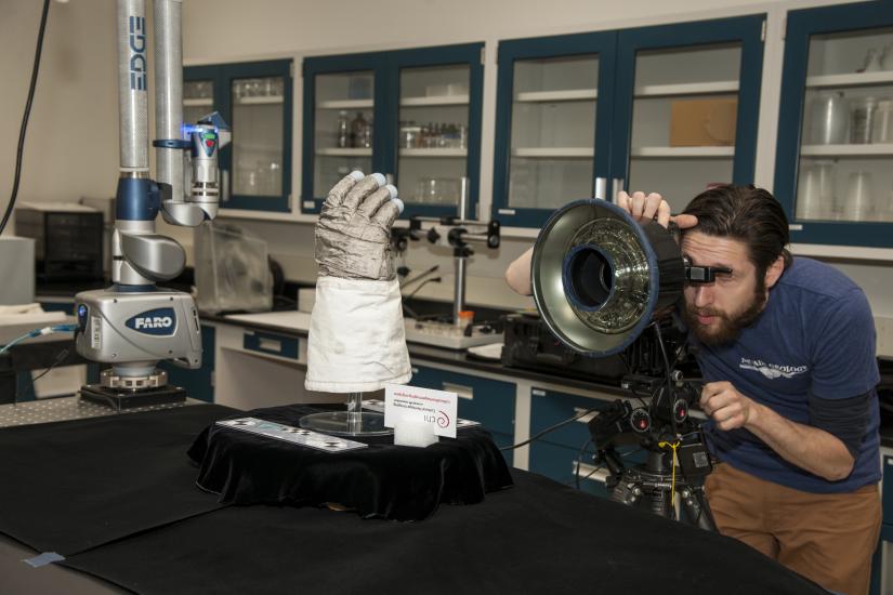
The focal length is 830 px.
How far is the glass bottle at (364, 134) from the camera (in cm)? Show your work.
Opposite edges: (364, 117), (362, 147)
Real size ≈ 13.7 cm
Size in the image = sqrt((364 - 362)^2 + (147 - 117)^2) = 30 px
Distance from the camera = focal length * real size / size in the image = 830 * 13.7 / 30 = 379.0 cm
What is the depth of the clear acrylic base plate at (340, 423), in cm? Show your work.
Opposite edges: (299, 423), (384, 423)
Real size ≈ 14.5 cm
Size in the image = 384 - 299 = 85 px
Distance from the camera = focal length * real size / size in the image = 830 * 14.5 / 85 = 141.6 cm
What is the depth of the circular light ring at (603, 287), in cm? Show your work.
Opposite edges: (595, 198), (595, 356)
Real size ≈ 24.5 cm
Size in the image = 356 - 198 = 158 px
Distance from the camera = focal length * real size / size in the image = 830 * 24.5 / 158 = 128.7 cm
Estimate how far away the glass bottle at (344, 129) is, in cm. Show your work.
Opposite edges: (343, 111), (343, 148)
Real size ≈ 17.2 cm
Size in the image = 148 - 111 = 37 px
Distance from the camera = focal length * real size / size in the image = 830 * 17.2 / 37 = 385.8 cm
